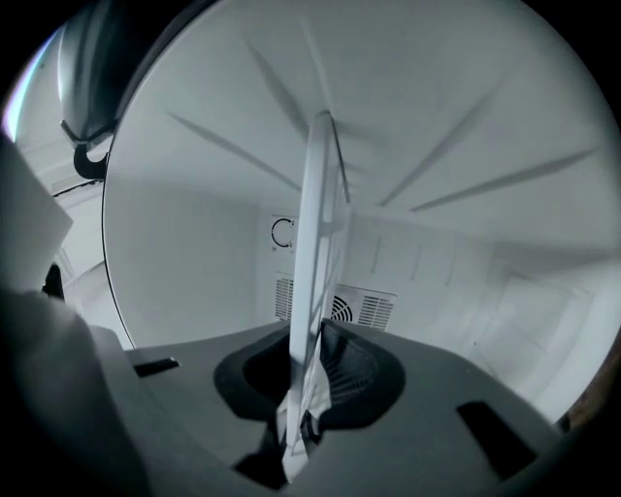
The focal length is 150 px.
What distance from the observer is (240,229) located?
0.235 metres

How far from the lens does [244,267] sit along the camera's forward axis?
0.254 m

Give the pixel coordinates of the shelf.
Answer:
[315,222]

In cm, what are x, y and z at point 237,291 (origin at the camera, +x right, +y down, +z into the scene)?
(-14.0, 7.9, 25.0)

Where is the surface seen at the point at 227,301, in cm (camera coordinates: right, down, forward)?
(-15.3, 9.4, 23.5)

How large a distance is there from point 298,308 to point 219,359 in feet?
0.145

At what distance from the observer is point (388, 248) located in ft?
0.687

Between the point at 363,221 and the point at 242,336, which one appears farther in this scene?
the point at 363,221

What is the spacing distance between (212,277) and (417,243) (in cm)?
32.9

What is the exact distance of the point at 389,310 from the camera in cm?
22.1

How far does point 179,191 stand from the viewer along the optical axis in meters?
0.149

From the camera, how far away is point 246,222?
0.241 m

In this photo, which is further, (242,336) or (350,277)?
(350,277)

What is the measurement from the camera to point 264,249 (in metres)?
0.264

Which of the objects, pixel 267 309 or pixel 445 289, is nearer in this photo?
pixel 445 289

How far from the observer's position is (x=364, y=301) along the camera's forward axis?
23.0cm

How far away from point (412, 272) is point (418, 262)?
1.8 cm

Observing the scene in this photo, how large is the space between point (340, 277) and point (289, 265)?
0.090 m
